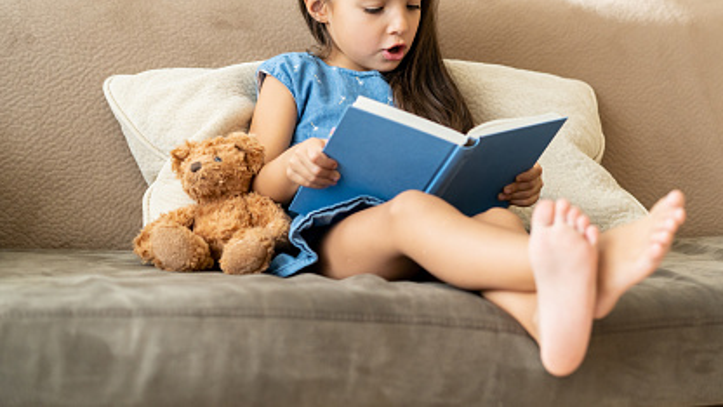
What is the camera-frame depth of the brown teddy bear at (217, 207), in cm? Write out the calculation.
Edge pixels: (133, 240), (288, 240)
Actual size parallel to the image plane ≈ 20.7 cm
Apparent size = 288 − 133 = 155 px
Focal length ≈ 950 px
Distance = focal length × actual size ÷ apparent size = 950 × 20.7 ÷ 155 = 126.9 cm
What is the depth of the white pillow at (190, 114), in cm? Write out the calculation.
Edge pixels: (102, 89), (257, 89)
Actual size parallel to the image plane ≈ 24.0 cm
Apparent size = 257 − 102 = 155 px
Distance = focal length × actual size ÷ apparent size = 950 × 24.0 ÷ 155 = 147.1 cm
